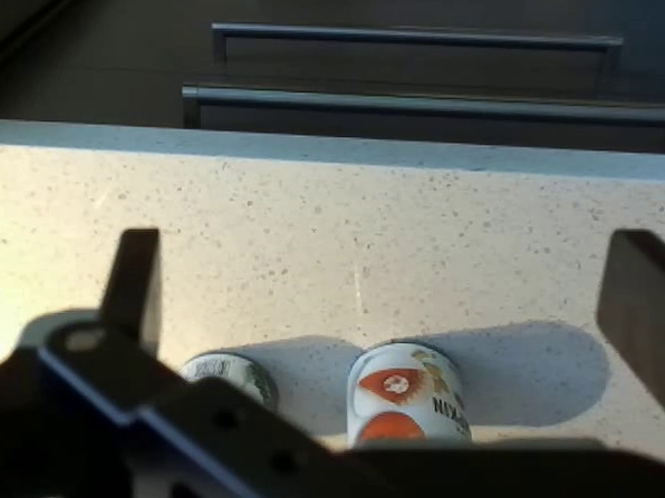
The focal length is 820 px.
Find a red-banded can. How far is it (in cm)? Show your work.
Location: (404, 380)
Edges: (347, 395), (461, 390)
Apparent span = sqrt((461 - 347)^2 + (395 - 390)^2) = 114 px
True span: about 6.8 cm
Distance = focal length * true span / apparent span = 820 * 6.8 / 114 = 48.9 cm
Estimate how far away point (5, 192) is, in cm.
50.8
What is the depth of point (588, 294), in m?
0.491
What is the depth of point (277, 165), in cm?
47.7
